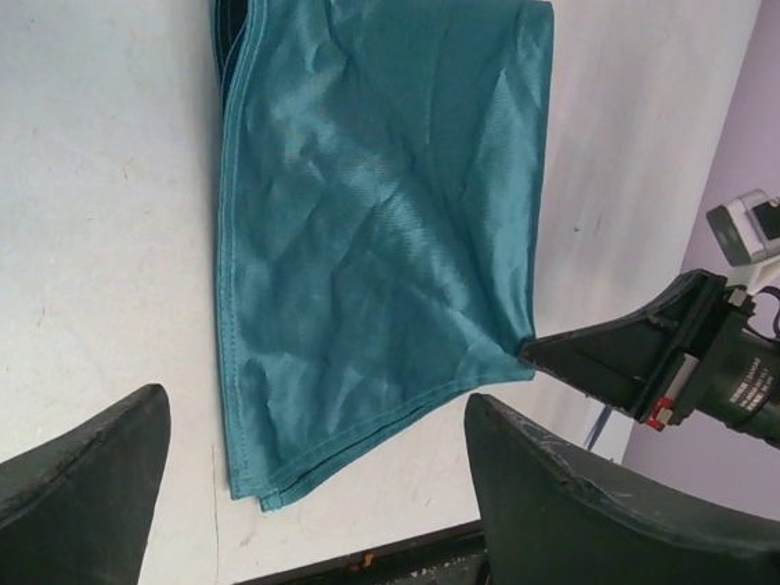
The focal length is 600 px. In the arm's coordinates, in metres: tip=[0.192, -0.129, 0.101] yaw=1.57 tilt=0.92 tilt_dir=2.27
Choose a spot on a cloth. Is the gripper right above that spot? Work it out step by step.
Cloth: at (385, 93)
Spot straight below the gripper: (125, 321)
Error right in the image: about 0.135 m
Error up in the image: about 0.080 m
Image right, in the arm's axes = (cos(yaw), sin(yaw)) = (cos(1.57), sin(1.57)) = (0.001, 1.000)
Image up, in the arm's axes = (-sin(yaw), cos(yaw)) = (-1.000, 0.001)
Move = error right * image right + error up * image up = 0.135 * (0.001, 1.000) + 0.080 * (-1.000, 0.001) = (-0.080, 0.135) m
New position = tip + move = (0.192, -0.129) + (-0.080, 0.135) = (0.112, 0.006) m
Length of the move = sqrt((-0.080)^2 + 0.135^2) = 0.157 m
Lined up (within 0.02 m)? 0.157 >= 0.02, so no
